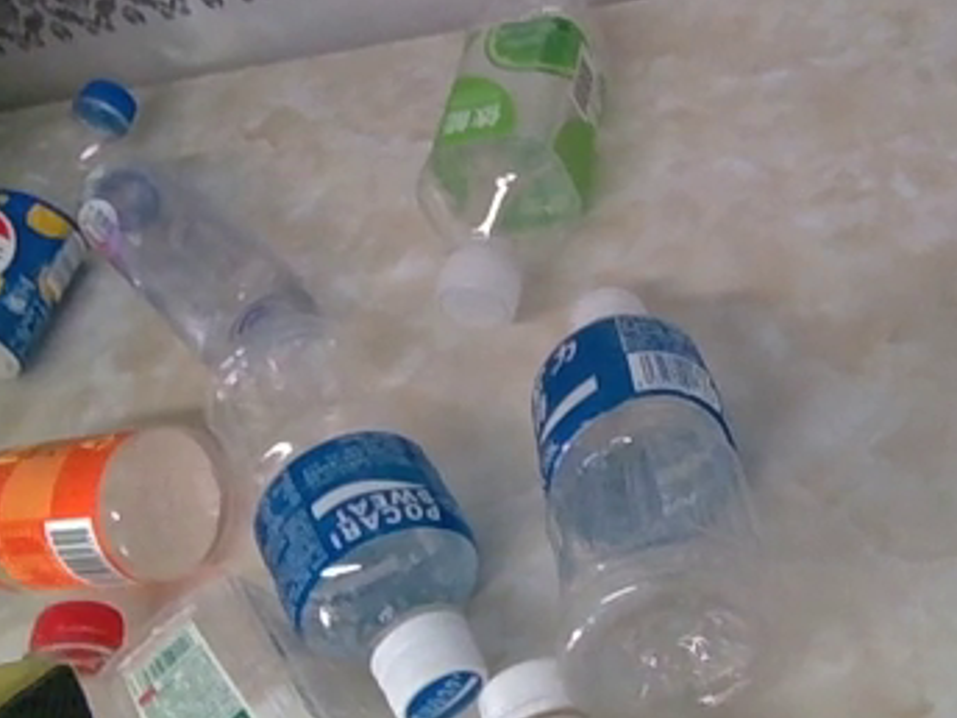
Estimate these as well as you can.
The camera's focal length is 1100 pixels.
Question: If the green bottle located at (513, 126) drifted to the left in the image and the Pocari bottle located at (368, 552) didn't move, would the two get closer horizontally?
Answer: yes

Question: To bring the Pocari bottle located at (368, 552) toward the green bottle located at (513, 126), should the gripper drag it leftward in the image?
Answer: no

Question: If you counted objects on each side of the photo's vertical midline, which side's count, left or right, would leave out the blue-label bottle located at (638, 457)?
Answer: left

